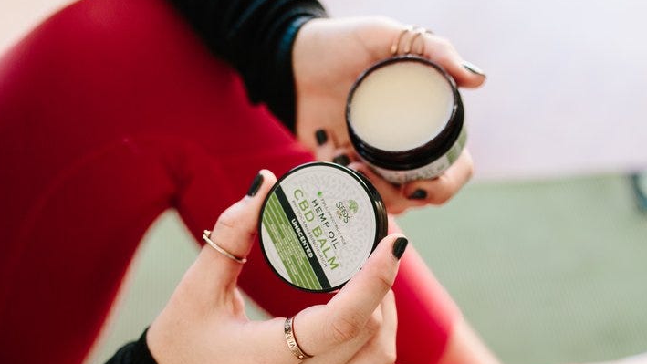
The z-distance from the camera to the jar lid at x=320, y=225 is 60.5 cm.
The range from the camera to the point at x=319, y=225 is 60.5 cm.
Along the camera's viewing axis, the point at x=307, y=204 is 60.5 cm out.
The photo places the point at x=443, y=109 at a depth of 65.5 cm.
The photo places the point at x=74, y=195 at a depth of 69.4 cm.
Measured point to point, the point at x=319, y=225 and the point at x=307, y=204 are 1.3 cm apart.
The distance separating the jar lid at x=320, y=225 and the point at x=443, y=109 is roughly 10.6 cm.
